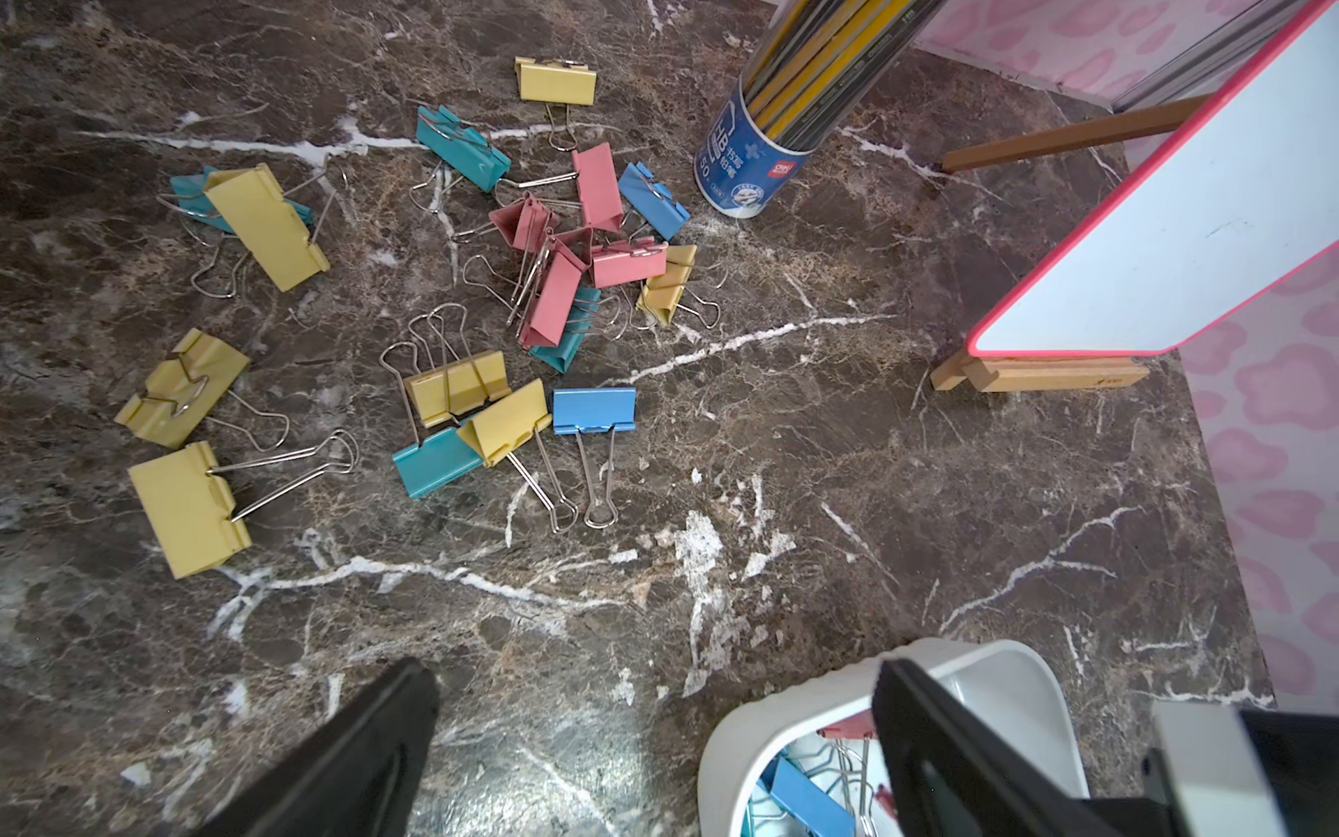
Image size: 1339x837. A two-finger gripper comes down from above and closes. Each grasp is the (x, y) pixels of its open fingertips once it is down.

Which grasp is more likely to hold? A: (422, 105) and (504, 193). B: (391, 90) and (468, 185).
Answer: A

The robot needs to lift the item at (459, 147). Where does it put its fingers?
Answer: [[411, 113], [513, 186]]

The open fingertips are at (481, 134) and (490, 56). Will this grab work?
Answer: No

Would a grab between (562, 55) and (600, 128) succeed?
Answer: Yes

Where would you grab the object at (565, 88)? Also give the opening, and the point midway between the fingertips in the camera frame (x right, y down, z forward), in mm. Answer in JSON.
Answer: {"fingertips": [[546, 126], [557, 55]], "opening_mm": 57, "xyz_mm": [-71, -212, 325]}

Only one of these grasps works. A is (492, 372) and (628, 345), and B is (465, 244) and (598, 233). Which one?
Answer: B

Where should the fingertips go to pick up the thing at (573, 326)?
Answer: [[479, 289], [616, 354]]

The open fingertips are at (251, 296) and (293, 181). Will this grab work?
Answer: Yes

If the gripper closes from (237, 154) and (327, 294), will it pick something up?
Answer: Yes

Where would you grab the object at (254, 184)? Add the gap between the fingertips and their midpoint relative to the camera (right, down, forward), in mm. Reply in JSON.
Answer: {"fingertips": [[223, 256], [323, 213]], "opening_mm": 48, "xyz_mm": [-192, -87, 237]}

